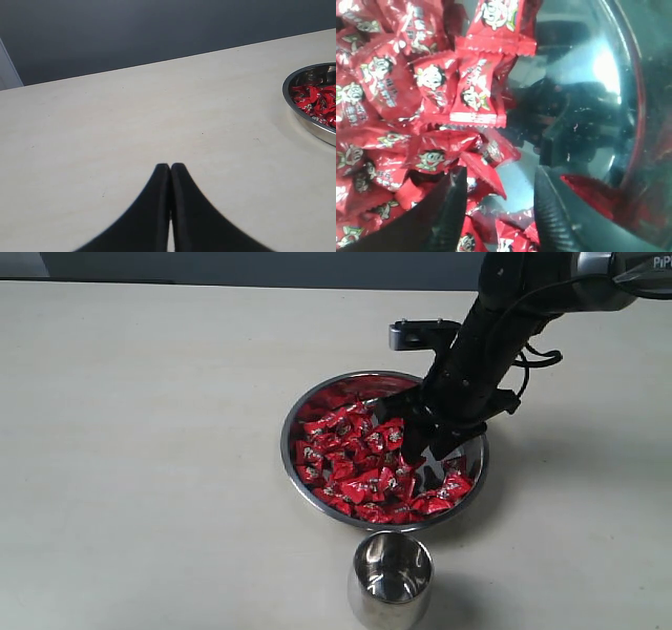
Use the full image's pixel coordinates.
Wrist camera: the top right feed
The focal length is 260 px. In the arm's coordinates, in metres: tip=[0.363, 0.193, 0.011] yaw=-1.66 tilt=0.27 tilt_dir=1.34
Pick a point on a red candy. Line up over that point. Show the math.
Red candy: at (483, 176)
Going straight down, the gripper lands at: (511, 163)
Offset right in the picture ≈ -0.012 m
Offset up in the picture ≈ -0.002 m
Picture right, in the arm's axes = (cos(yaw), sin(yaw)) = (cos(-1.66), sin(-1.66)) = (-0.089, -0.996)
Picture up, in the arm's axes = (-sin(yaw), cos(yaw)) = (0.996, -0.089)
Move = offset right * picture right + offset up * picture up = -0.012 * (-0.089, -0.996) + (-0.002) * (0.996, -0.089) = (-0.001, 0.012) m
Target = tip + move = (0.363, 0.193) + (-0.001, 0.012) = (0.362, 0.205) m
Length of the move = sqrt((-0.001)^2 + 0.012^2) = 0.012 m
Lined up before moving (within 0.02 m)? 0.012 < 0.02, so yes
